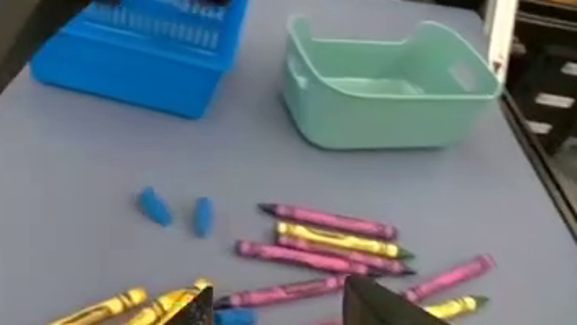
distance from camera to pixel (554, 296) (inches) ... 14.3
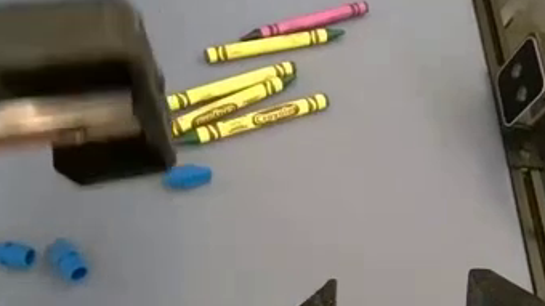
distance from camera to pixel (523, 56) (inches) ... 11.7
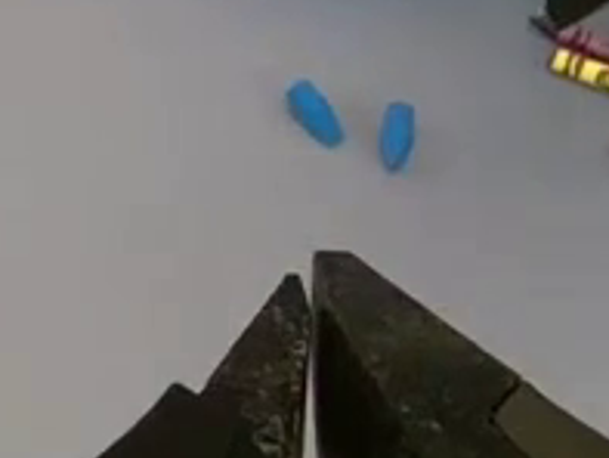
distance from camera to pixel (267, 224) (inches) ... 13.3
